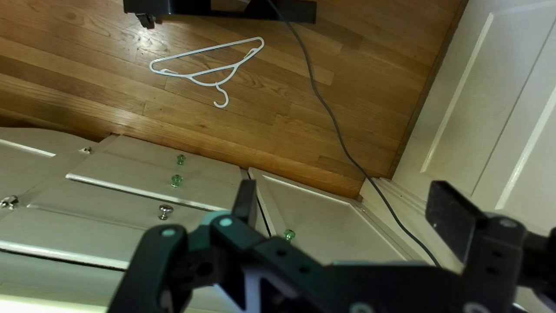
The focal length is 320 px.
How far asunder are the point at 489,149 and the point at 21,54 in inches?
60.93

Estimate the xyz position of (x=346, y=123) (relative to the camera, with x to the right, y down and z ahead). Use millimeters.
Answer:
(287, -150, 1385)

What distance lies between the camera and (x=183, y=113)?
1.226m

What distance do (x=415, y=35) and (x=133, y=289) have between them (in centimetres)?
148.5

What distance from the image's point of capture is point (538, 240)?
11.4 centimetres

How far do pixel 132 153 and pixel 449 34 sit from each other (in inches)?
52.40

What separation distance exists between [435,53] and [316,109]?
1.869 ft

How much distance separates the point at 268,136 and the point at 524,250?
4.053ft

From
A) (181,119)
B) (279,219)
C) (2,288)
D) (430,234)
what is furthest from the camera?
(181,119)

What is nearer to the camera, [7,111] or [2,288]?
[2,288]

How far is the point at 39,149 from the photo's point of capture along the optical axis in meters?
0.834

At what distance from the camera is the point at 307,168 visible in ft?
4.620

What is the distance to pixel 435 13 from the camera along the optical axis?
51.96 inches

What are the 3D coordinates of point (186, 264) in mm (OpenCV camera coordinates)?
(-33, 37, 110)

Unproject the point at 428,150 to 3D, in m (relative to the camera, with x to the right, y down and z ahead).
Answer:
(0.601, -0.029, 1.298)

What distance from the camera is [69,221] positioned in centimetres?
55.8

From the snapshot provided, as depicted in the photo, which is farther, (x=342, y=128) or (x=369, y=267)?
(x=342, y=128)

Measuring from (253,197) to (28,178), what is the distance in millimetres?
742

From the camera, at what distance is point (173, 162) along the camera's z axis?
1.080 metres

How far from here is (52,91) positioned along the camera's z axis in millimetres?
1107

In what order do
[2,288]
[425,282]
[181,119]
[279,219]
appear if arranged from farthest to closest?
[181,119] > [279,219] > [2,288] > [425,282]

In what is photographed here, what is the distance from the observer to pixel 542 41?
0.916 meters

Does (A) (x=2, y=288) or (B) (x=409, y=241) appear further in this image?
(B) (x=409, y=241)
